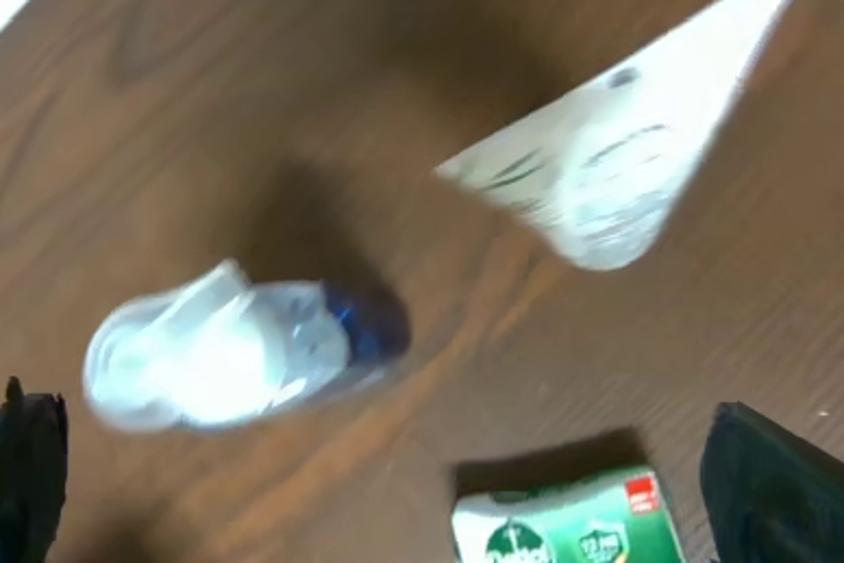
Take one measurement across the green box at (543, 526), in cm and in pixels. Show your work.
True size: about 8.8 cm
Edge pixels: (451, 526), (673, 526)
Size in pixels = 673 - 451 = 222 px
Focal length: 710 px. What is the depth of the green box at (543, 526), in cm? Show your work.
Distance = focal length * true size / size in pixels = 710 * 8.8 / 222 = 28.1 cm
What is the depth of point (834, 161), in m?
0.30
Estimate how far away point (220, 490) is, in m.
0.35
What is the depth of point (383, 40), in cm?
37.5
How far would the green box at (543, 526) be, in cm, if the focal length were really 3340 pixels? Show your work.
Distance = focal length * true size / size in pixels = 3340 * 8.8 / 222 = 132.4 cm
